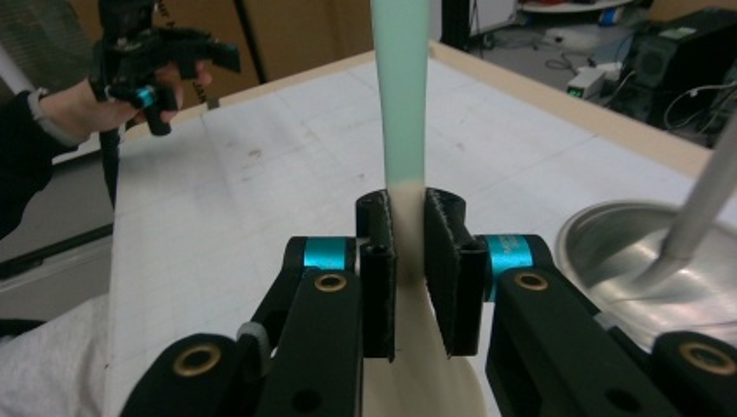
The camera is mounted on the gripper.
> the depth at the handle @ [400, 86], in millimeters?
about 92 millimeters
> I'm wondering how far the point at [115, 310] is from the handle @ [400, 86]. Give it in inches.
about 13.1 inches
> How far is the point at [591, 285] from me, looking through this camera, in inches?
about 10.4 inches
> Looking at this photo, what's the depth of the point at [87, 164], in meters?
about 2.022 meters
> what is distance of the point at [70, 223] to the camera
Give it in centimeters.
about 162.2 centimeters
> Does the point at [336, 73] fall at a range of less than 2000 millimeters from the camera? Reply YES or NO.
YES
